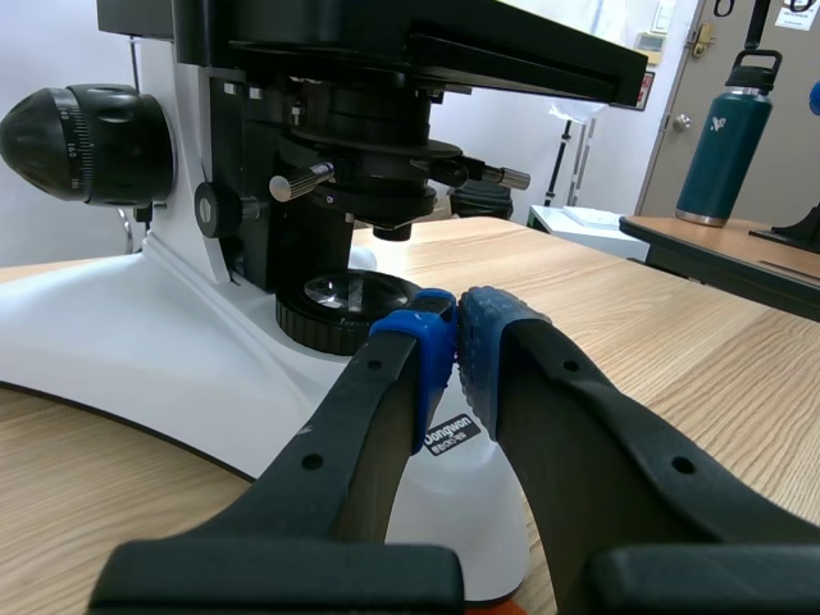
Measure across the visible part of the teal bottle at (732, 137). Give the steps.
Physical size ≈ 9.4 cm
Opposite edges: (704, 126), (756, 146)
Size in pixels = √((756 - 704)² + (146 - 126)²) = 56 px
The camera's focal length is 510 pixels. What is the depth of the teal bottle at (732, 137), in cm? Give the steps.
Depth = focal length · physical size / size in pixels = 510 · 9.4 / 56 = 85.6 cm
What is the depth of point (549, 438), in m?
0.090
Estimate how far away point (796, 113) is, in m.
2.319
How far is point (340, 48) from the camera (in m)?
0.096
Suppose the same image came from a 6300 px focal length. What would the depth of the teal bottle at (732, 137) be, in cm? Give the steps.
Depth = focal length · physical size / size in pixels = 6300 · 9.4 / 56 = 1057.5 cm
